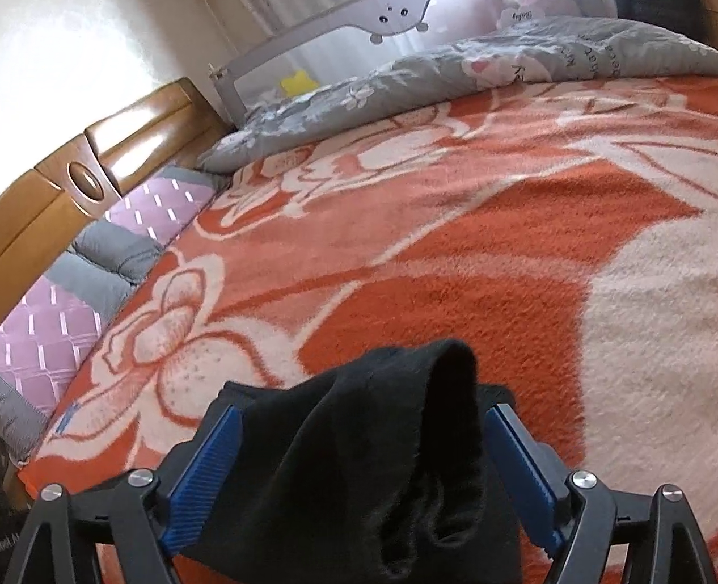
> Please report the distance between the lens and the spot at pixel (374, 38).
131.1 centimetres
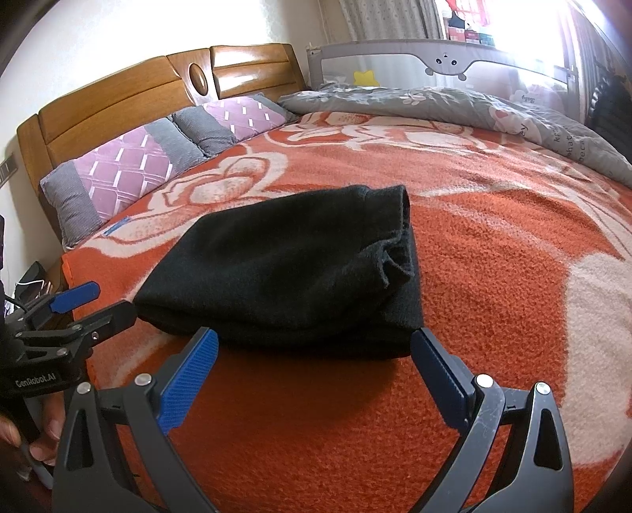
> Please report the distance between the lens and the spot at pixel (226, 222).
22.4 centimetres
